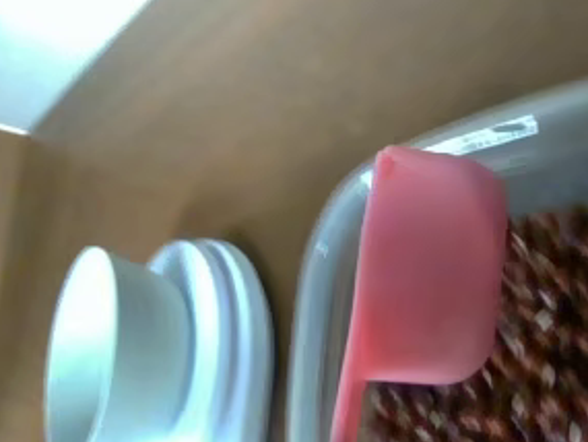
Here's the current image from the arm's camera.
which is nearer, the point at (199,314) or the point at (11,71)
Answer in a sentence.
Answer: Checking the point at (199,314) against the point at (11,71), the one with less depth is the point at (199,314).
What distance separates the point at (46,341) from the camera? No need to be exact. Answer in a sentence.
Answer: From where the picture was taken, the point at (46,341) is about 80 centimetres away.
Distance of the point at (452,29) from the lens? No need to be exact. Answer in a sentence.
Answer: Seen from the camera, the point at (452,29) lies at a depth of 30 centimetres.
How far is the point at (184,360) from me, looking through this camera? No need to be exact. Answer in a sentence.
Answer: Looking through the camera, the point at (184,360) is about 35 centimetres away.
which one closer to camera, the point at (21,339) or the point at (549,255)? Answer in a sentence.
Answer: In this photo, of the point at (21,339) and the point at (549,255), the one closer to the camera is the point at (549,255).
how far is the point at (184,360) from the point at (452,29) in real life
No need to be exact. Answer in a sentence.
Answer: The straight-line distance between the point at (452,29) and the point at (184,360) is 21 centimetres.
